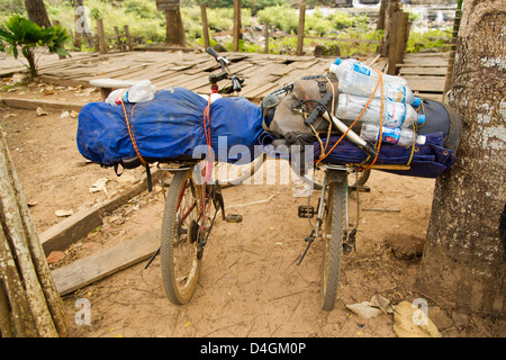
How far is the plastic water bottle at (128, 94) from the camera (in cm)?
233.0
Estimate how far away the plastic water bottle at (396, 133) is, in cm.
202.5
